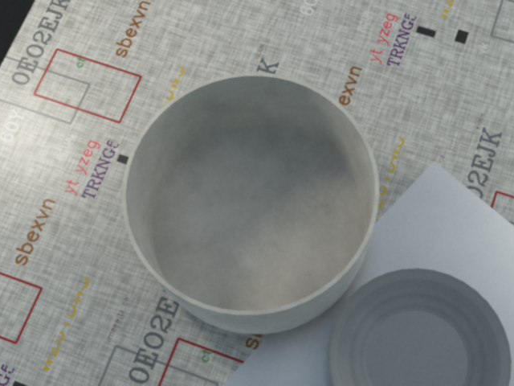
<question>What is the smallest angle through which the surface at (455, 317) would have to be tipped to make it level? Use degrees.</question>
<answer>26</answer>
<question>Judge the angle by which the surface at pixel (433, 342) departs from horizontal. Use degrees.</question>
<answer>0</answer>
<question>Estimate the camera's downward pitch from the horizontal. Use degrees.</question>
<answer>70</answer>
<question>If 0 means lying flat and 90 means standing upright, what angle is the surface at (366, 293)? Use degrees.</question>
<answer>31</answer>
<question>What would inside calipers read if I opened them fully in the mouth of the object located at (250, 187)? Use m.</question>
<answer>0.215</answer>
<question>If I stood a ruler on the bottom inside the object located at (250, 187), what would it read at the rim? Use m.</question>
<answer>0.105</answer>
